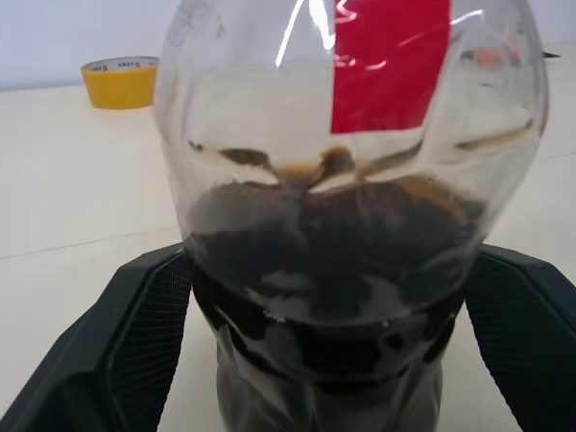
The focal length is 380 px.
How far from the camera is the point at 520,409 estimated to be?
0.07 metres

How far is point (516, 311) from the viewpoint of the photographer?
7.2 centimetres

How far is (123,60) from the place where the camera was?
464 mm

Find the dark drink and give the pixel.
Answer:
(332,265)

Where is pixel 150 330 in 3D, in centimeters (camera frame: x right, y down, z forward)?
(-2.5, 2.1, 7.0)

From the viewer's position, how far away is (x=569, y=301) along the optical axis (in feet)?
0.21

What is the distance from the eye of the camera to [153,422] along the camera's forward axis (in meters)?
0.07

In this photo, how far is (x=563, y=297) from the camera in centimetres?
6.5

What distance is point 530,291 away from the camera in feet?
0.23

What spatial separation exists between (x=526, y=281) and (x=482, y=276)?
0.56 inches

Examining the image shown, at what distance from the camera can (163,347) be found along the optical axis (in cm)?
7.5

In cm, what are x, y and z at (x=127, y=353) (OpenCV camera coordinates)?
(-2.6, 2.3, 6.3)

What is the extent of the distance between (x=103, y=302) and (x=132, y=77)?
41.4 centimetres

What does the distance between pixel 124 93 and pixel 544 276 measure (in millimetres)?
448
